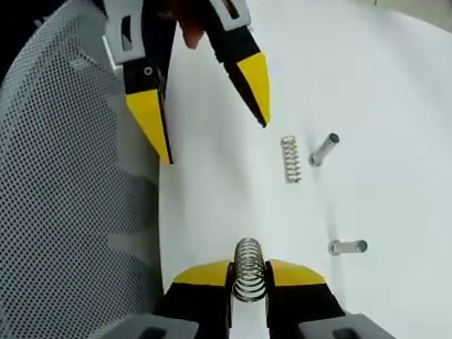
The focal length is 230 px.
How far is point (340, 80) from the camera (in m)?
0.313
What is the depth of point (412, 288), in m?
0.202
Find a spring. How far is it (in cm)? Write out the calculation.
Location: (290, 147)
Opposite edges: (288, 137), (294, 182)
Apparent span = √((294 − 288)² + (182 − 137)²) = 45 px
Actual span ≈ 5.3 cm
Depth = focal length × actual span / apparent span = 230 × 5.3 / 45 = 27.1 cm
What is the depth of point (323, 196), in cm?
24.7
